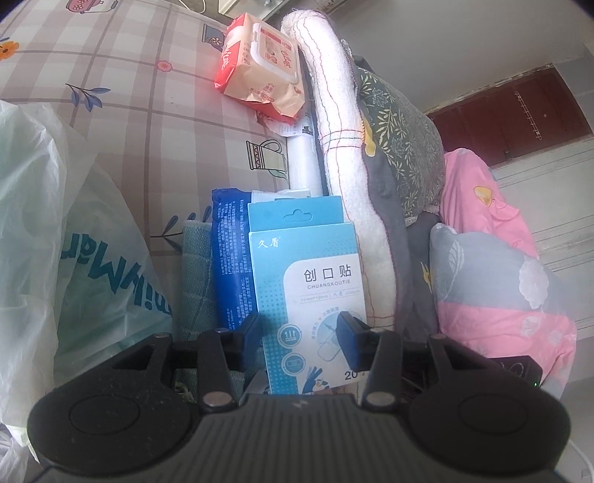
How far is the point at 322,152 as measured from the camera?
349mm

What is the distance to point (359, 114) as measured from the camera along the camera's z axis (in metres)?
0.33

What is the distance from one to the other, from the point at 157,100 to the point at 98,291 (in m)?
0.22

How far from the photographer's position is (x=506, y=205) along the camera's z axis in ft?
2.04

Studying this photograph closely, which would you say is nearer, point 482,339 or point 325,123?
point 325,123

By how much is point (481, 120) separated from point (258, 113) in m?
2.76

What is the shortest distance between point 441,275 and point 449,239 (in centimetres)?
7.7

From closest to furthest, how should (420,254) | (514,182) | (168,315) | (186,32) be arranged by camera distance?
(168,315), (186,32), (420,254), (514,182)

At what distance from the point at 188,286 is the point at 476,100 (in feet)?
10.15

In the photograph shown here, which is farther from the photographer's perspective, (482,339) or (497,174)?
(497,174)

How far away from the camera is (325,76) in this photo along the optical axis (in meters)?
0.34

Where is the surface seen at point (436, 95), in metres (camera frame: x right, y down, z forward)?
(1.388, -1.587, 2.231)

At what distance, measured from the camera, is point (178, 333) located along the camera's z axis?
0.662 ft

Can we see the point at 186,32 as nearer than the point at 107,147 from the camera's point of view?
No

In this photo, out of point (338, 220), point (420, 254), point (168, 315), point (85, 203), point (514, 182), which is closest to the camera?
point (85, 203)

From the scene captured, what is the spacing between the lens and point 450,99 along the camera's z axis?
2.29m

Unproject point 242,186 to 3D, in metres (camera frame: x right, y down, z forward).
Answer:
(-0.061, -0.071, 0.288)

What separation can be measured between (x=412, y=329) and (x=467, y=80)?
2.78 m

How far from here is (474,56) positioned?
1615mm

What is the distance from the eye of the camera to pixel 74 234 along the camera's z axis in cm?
10.2

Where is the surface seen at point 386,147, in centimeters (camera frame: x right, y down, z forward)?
(13.3, -16.2, 39.2)

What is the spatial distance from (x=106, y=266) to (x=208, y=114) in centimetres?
22.9

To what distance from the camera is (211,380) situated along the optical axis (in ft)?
0.22
